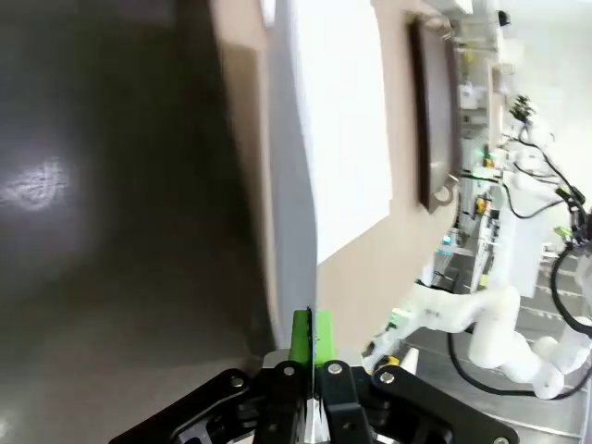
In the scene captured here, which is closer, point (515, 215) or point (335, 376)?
point (335, 376)

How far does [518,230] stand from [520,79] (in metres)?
3.339

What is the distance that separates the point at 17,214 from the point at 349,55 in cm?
36.8

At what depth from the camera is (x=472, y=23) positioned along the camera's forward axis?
2.887 m

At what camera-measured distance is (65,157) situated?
150mm

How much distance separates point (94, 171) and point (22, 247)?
0.202 ft

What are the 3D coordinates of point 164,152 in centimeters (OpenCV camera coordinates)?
(-8.9, -5.5, 20.3)

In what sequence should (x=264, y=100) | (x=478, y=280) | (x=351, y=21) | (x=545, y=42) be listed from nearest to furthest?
(x=264, y=100) → (x=351, y=21) → (x=478, y=280) → (x=545, y=42)

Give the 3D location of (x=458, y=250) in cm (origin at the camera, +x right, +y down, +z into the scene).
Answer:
(122.1, 11.1, 236.0)

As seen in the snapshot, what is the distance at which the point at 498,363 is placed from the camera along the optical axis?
0.756 metres

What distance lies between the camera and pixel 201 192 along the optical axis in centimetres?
23.2

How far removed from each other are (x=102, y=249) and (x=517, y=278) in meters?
2.401

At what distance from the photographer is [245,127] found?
0.255 metres

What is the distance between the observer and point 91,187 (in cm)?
16.7

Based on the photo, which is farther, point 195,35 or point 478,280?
point 478,280

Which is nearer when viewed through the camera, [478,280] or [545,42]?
[478,280]

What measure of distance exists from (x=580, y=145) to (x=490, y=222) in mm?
3192

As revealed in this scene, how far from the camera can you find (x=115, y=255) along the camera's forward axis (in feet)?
0.614

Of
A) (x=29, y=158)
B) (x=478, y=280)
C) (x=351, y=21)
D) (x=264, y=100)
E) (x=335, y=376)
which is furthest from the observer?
(x=478, y=280)

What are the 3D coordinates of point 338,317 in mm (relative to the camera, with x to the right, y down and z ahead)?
(53, 112, 444)

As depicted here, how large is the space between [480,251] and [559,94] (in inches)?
134.08

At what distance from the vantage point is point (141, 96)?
0.591ft

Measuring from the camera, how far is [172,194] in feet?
0.701
